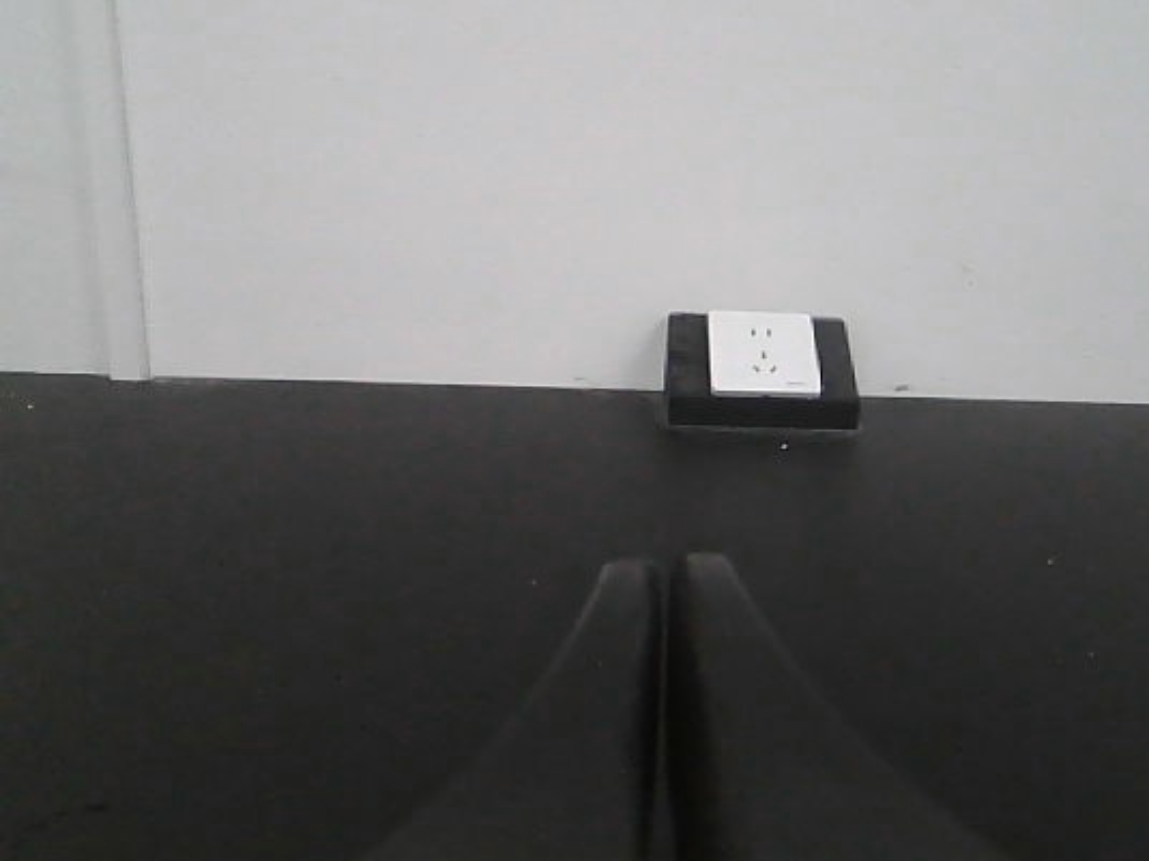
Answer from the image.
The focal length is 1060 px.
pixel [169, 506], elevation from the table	0.00 metres
